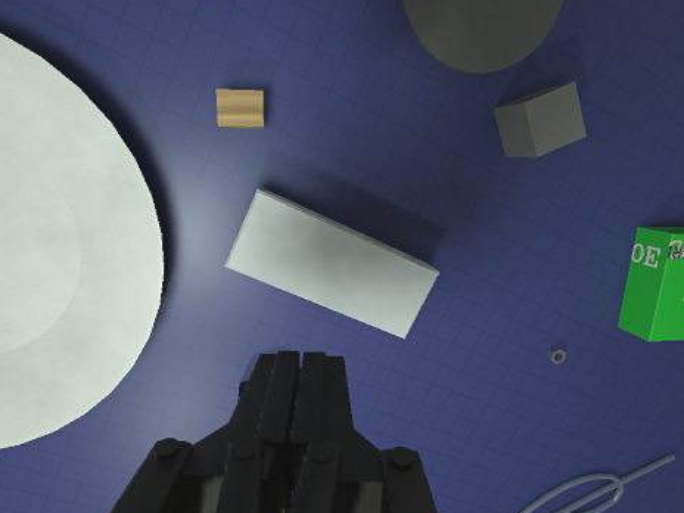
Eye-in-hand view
Prompt: Tell me how far it is between the block seen at <329, 264> and point <37, 177>. Roughly is fine.
Response: 155 mm

Prompt: Checking: how far is point <299, 494> from the nut seen at <557, 357>? Roughly is fine.
Response: 269 mm

Prompt: How far from point <447, 369> is point <93, 437>? Roughly is fine.
Response: 225 mm

Prompt: Point <447, 369> closer than 200 mm to the lens?
Response: nope

Prompt: What distance separates the nut seen at <557, 357> from the camera? Roughly is fine.
Response: 289 mm

Prompt: From this vantage point, how far off is the block seen at <329, 264>? Roughly is fine.
Response: 221 mm

Prompt: Give me the range from the camera to point <299, 494>. Roughly is fine.
Response: 70 mm

Prompt: What's the depth of point <647, 127> in this frame? Roughly is fine.
Response: 263 mm

